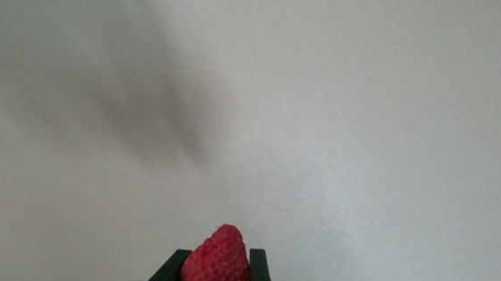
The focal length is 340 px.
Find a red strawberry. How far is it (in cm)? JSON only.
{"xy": [216, 270], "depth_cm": 12.9}
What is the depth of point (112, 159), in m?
0.23
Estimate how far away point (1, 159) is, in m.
0.23
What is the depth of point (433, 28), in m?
0.22
